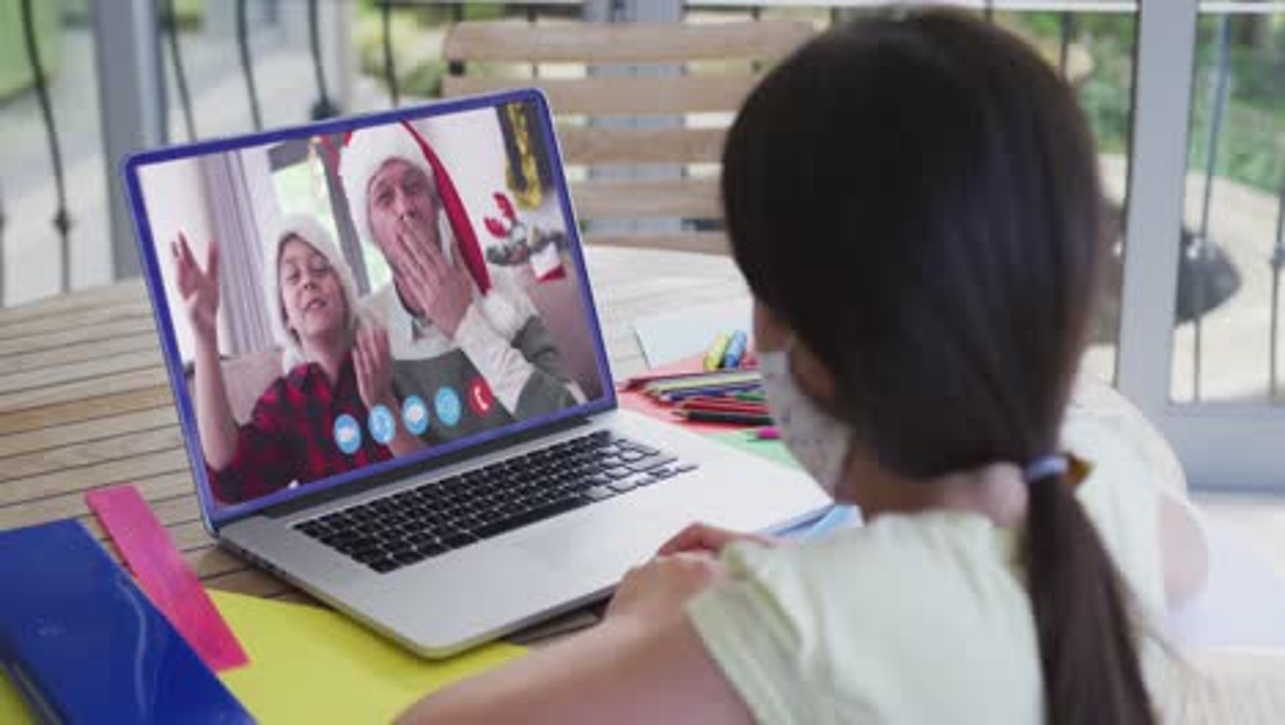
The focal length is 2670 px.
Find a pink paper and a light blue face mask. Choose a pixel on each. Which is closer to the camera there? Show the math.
Pink paper: at (166, 575), depth ≈ 160.9 cm
Light blue face mask: at (803, 421), depth ≈ 141.0 cm
Compare the depths: 141.0 < 160.9
Closer: light blue face mask
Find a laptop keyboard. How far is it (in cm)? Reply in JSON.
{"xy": [490, 501], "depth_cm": 166.4}
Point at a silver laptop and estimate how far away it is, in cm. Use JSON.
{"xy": [459, 405], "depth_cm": 173.5}
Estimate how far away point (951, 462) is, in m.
1.323
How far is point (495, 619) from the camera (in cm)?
152.1
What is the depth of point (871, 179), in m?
1.282
